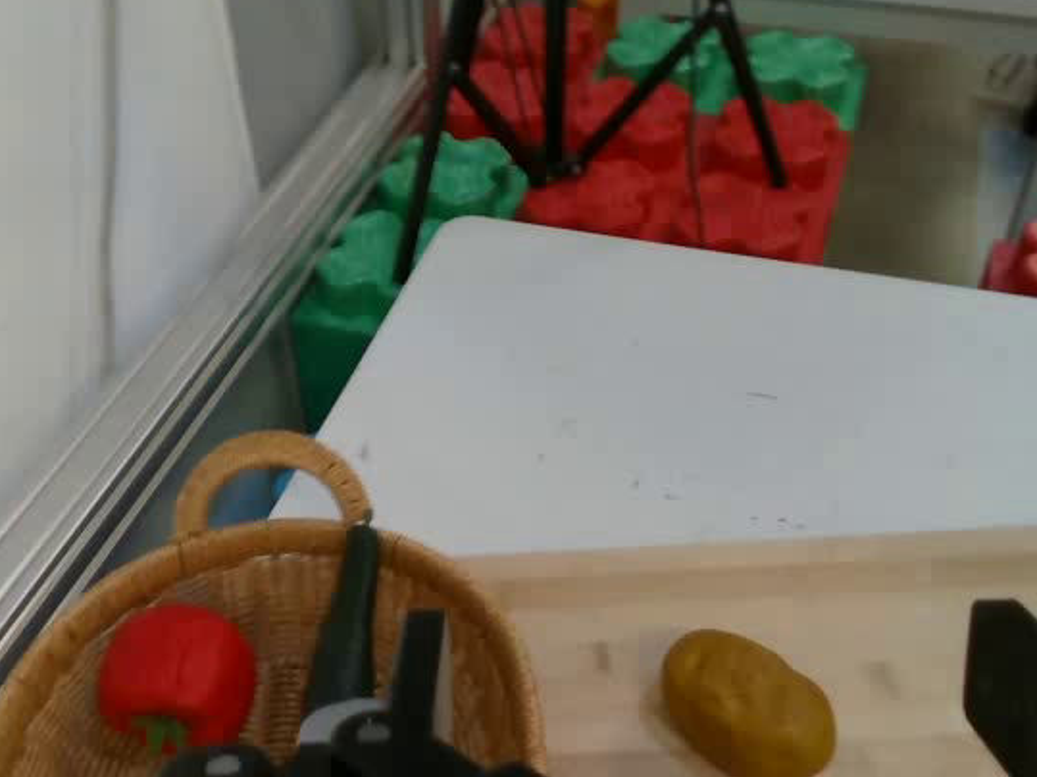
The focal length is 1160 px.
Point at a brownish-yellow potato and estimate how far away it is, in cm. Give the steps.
Position in the image: (760, 722)
Edge pixels: (668, 652), (822, 766)
Size in the image = √((822 - 668)² + (766 - 652)²) = 192 px
Actual size ≈ 9.2 cm
Distance from the camera = focal length × actual size / size in the image = 1160 × 9.2 / 192 = 55.6 cm
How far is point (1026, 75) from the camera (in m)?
2.498
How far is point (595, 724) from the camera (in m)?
0.631
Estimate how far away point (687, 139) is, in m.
1.300
